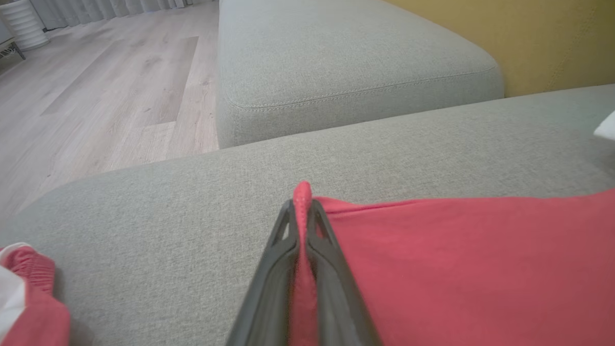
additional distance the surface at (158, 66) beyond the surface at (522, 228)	53.2 inches
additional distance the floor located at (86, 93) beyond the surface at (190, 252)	44.9 inches
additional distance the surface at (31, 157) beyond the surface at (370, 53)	17.6 inches
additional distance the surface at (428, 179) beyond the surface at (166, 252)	1.3 inches
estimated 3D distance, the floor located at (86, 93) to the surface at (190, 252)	65.9 inches
